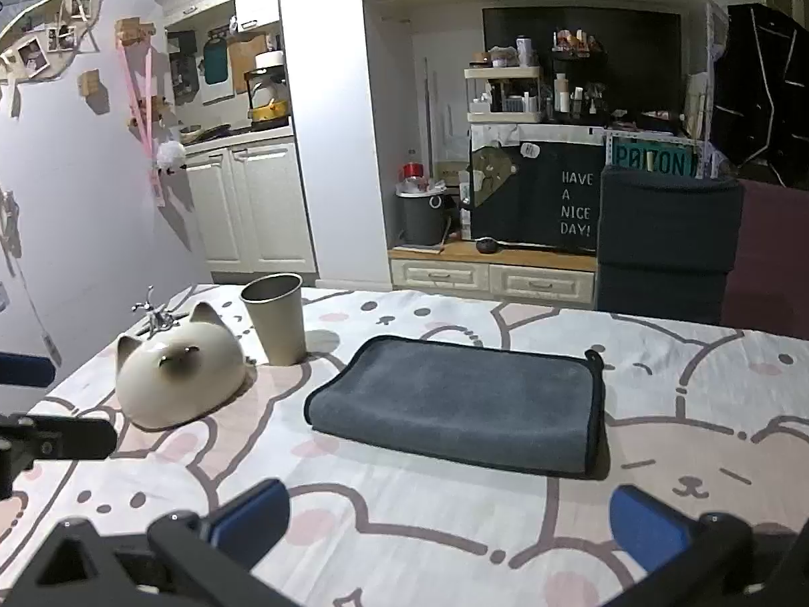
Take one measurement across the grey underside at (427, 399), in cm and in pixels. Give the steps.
Actual size ≈ 28.7 cm
Opposite edges: (327, 387), (588, 420)
Size in the image = √((588 − 327)² + (420 − 387)²) = 263 px
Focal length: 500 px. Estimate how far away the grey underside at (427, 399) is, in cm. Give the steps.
Distance from the camera = focal length × actual size ÷ size in the image = 500 × 28.7 ÷ 263 = 54.6 cm
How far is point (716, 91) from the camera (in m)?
1.50
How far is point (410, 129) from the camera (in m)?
2.36
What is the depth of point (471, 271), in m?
2.33
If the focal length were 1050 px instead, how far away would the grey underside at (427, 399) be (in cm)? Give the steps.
Distance from the camera = focal length × actual size ÷ size in the image = 1050 × 28.7 ÷ 263 = 114.6 cm
